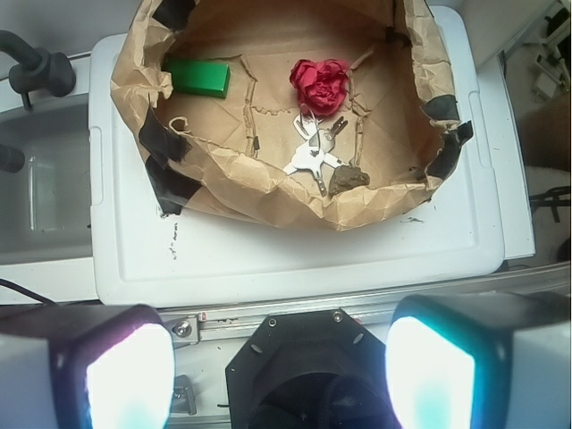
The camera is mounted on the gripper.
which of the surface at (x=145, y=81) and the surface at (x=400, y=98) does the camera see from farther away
the surface at (x=400, y=98)

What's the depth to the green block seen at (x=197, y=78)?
around 11.6 inches

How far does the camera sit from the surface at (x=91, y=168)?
around 12.0 inches

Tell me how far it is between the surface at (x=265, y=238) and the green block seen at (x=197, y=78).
around 6.9 inches

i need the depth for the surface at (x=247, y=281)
around 11.5 inches

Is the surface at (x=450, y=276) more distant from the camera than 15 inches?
no

